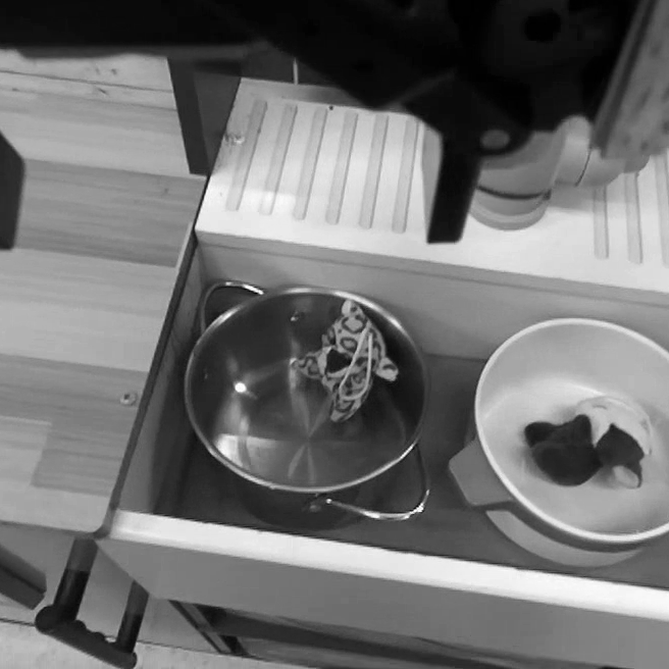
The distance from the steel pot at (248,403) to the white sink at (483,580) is 0.147 meters.
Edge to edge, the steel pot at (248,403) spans 0.123 meters.
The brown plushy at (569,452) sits 0.391 meters from the camera.
